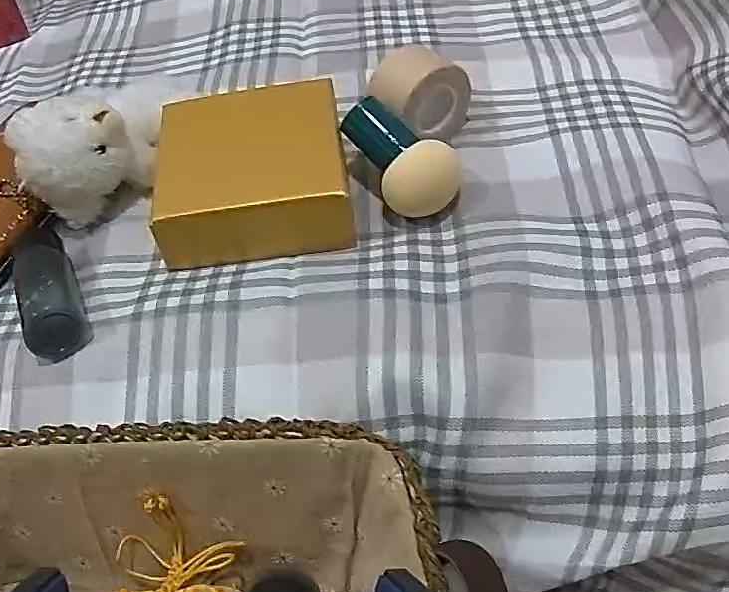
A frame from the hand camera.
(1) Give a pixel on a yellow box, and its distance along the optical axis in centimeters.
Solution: x=253, y=174, 31.6 centimetres
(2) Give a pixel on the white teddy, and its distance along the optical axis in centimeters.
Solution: x=74, y=149, 31.9 centimetres
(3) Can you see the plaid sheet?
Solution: Yes.
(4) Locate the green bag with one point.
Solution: Green bag not visible.
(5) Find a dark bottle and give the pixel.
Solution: x=49, y=294
